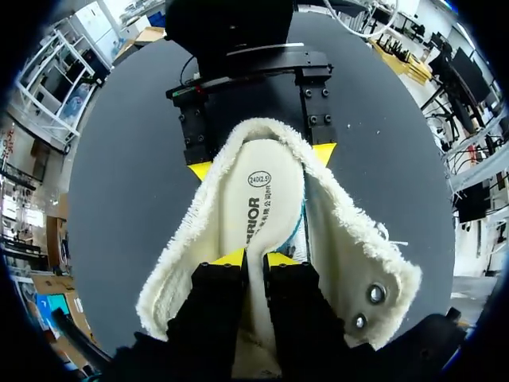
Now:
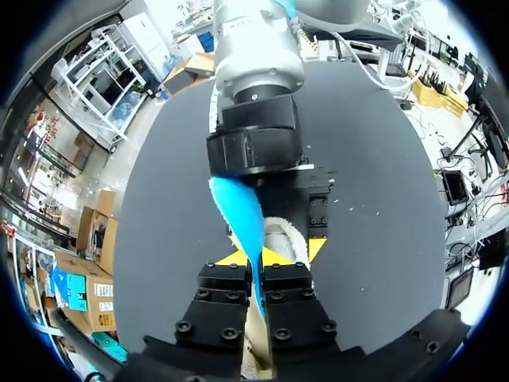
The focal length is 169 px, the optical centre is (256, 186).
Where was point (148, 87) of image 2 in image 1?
[97, 76]
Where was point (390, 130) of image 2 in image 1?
[367, 63]
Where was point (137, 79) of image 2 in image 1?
[86, 70]
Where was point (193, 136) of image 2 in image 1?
[143, 85]
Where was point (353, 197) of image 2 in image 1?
[348, 115]
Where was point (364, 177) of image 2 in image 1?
[353, 96]
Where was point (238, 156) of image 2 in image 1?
moved
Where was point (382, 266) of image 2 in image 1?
[399, 192]
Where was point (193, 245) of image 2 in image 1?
[147, 207]
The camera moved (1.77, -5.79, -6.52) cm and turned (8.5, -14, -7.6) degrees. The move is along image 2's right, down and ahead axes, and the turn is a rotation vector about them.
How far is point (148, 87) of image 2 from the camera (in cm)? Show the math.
Match in image 1: (97, 76)
Lens distortion: too large to triangulate
Depth ~ 232.2 cm
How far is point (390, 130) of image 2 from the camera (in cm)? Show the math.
Match in image 1: (367, 63)
Lens distortion: too large to triangulate
Depth ~ 22.3 cm
